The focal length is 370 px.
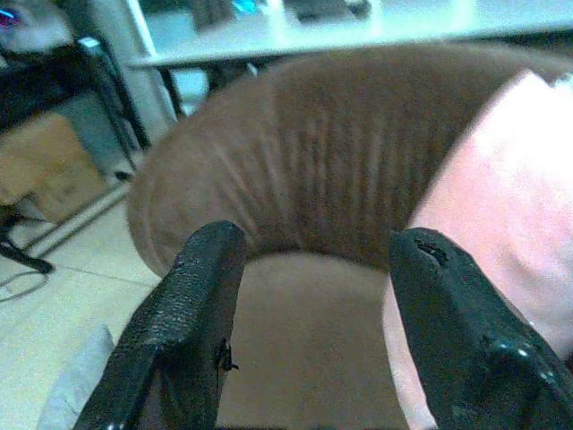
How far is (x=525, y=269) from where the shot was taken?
272mm

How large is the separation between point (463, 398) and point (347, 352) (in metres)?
0.503

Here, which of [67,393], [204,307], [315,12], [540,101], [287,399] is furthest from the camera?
[315,12]

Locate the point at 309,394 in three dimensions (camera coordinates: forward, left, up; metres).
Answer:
(0.490, -0.023, -0.241)

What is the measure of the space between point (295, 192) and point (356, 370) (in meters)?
0.329

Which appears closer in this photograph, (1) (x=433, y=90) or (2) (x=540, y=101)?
(2) (x=540, y=101)

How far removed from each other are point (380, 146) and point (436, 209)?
219 mm

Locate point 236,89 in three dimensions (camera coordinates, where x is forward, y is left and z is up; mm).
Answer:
(705, 106, 243)

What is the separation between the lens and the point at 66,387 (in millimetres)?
609

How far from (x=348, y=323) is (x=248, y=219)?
0.276m

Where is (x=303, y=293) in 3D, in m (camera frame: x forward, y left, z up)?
(0.656, -0.021, -0.140)

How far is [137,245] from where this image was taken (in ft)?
2.227

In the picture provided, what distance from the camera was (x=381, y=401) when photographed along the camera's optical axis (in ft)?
1.552

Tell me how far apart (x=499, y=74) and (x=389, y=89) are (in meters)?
0.155

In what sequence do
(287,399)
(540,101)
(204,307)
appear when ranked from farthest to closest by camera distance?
(287,399), (540,101), (204,307)

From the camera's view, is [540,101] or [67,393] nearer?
[540,101]

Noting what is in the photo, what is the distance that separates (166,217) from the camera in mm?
656

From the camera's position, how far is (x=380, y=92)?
0.595 m

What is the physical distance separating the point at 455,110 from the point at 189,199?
461 millimetres

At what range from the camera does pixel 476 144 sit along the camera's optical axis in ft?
1.250

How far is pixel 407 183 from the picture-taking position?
0.583 metres

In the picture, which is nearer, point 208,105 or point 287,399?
point 287,399

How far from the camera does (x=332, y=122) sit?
636mm
